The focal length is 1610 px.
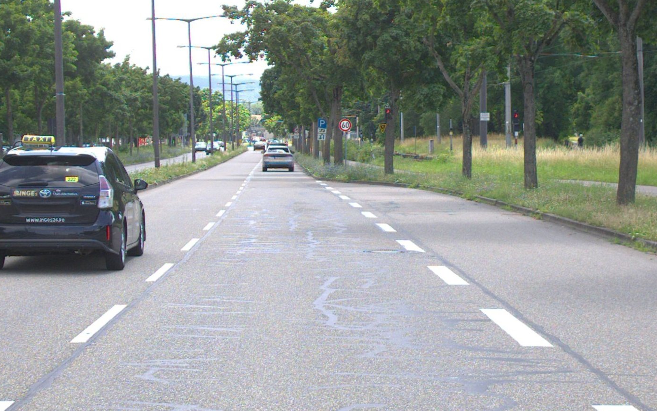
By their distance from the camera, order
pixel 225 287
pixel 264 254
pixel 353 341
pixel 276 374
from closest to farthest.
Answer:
pixel 276 374
pixel 353 341
pixel 225 287
pixel 264 254

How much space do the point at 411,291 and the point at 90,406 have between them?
27.0 ft

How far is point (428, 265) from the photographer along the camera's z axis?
2167cm

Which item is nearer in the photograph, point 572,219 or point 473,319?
point 473,319

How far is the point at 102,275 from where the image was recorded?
1920cm

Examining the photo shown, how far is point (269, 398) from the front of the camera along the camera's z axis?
33.2ft

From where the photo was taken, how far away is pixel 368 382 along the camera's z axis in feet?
35.3

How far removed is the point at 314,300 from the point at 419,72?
2074 inches

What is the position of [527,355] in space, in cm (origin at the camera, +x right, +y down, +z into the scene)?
(152, 113, 1233)

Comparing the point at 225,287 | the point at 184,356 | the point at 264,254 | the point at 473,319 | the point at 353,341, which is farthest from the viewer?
the point at 264,254

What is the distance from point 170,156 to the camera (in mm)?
74506

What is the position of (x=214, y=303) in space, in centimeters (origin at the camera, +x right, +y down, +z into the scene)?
(-113, 97, 1613)

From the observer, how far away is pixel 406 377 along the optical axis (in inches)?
431

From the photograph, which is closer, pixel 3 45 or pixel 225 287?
pixel 225 287

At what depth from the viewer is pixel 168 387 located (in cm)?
1051

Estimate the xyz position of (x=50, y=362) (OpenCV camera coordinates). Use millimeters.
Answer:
(-2005, 1123, 11646)

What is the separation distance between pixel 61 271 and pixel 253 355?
841 cm

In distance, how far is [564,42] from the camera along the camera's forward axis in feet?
149

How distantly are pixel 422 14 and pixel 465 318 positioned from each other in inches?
1722

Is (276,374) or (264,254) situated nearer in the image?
(276,374)

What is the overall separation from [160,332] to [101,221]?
5572mm

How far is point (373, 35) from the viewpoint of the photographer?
66156mm

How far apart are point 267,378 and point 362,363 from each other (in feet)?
3.50
